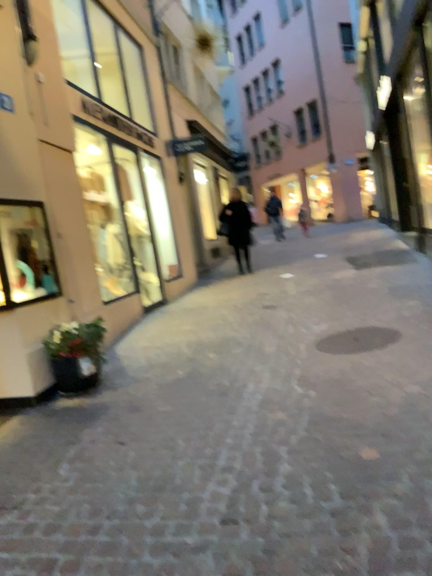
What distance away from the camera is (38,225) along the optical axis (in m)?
4.45

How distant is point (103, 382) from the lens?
13.8 feet

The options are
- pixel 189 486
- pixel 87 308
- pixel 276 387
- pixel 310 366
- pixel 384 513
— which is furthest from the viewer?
pixel 87 308

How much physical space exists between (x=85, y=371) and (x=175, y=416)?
1107mm

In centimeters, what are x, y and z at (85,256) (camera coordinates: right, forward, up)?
(-134, 499, 26)

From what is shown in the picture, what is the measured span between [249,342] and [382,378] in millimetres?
1737

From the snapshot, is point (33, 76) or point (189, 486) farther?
point (33, 76)

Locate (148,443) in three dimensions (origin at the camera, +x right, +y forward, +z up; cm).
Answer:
(-41, 295, -99)

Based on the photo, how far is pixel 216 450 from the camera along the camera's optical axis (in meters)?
2.73

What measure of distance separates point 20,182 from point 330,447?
11.2 feet

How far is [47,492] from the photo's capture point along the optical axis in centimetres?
258

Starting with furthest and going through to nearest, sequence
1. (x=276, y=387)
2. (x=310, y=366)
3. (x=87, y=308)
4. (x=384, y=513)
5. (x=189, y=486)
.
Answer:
1. (x=87, y=308)
2. (x=310, y=366)
3. (x=276, y=387)
4. (x=189, y=486)
5. (x=384, y=513)

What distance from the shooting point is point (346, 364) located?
3.64 meters

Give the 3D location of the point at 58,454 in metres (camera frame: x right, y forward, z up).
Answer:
(-0.97, 2.99, -1.07)

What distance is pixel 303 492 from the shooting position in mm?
2176

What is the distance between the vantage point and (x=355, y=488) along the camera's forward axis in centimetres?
212

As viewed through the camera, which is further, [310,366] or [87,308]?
[87,308]

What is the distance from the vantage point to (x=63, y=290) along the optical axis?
15.2 feet

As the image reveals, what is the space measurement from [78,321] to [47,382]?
0.60 m

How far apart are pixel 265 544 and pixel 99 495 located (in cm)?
97

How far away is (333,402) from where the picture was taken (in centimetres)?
303

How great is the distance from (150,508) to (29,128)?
11.5 ft
